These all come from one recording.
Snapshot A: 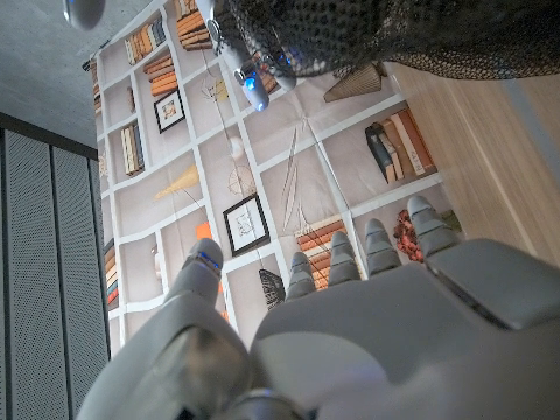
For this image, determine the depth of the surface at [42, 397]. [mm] 1007
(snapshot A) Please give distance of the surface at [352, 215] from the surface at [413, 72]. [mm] 247
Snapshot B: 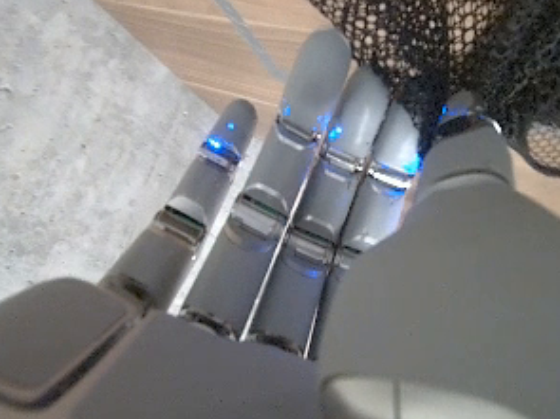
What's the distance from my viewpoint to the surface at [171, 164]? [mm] 722
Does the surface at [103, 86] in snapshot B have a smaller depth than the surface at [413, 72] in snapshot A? Nope
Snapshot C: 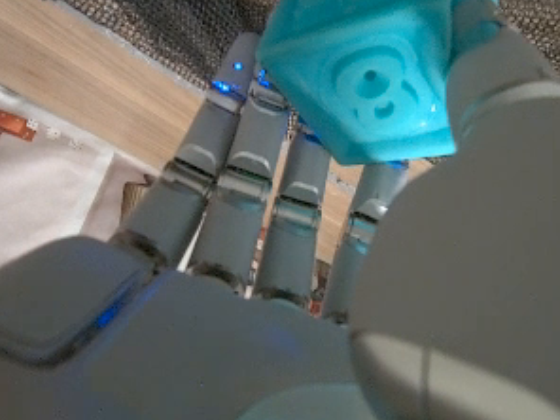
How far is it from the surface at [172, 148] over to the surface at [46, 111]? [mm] 177
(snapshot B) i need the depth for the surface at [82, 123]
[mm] 579
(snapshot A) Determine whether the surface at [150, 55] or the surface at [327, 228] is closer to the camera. surface at [327, 228]
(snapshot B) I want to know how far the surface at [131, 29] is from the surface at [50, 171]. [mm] 204
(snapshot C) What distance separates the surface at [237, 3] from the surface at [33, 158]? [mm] 412
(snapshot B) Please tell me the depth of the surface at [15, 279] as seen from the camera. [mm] 550
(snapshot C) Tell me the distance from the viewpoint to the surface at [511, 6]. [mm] 203
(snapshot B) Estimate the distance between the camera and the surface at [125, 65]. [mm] 612
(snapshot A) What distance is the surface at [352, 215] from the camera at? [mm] 509
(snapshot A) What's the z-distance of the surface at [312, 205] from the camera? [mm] 539
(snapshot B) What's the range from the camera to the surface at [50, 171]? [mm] 558
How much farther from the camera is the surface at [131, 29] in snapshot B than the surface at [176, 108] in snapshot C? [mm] 147
